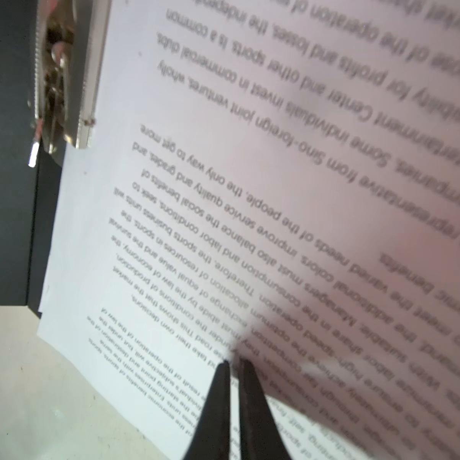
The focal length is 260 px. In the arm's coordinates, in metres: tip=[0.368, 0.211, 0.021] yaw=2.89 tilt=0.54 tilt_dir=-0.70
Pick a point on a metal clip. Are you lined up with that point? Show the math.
Metal clip: at (69, 21)
Where the gripper would land: (236, 366)
Offset right in the picture: about -0.061 m
Offset up in the picture: about 0.117 m
Picture right, in the arm's axes = (cos(yaw), sin(yaw)) = (cos(2.89), sin(2.89)) = (-0.969, 0.249)
Picture up, in the arm's axes = (-sin(yaw), cos(yaw)) = (-0.249, -0.969)
Move = offset right * picture right + offset up * picture up = -0.061 * (-0.969, 0.249) + 0.117 * (-0.249, -0.969) = (0.030, -0.129) m
Target = tip + move = (0.368, 0.211) + (0.030, -0.129) = (0.398, 0.082) m
Length of the move = sqrt(0.030^2 + (-0.129)^2) = 0.132 m
Lined up (within 0.02 m)? 0.132 >= 0.02, so no
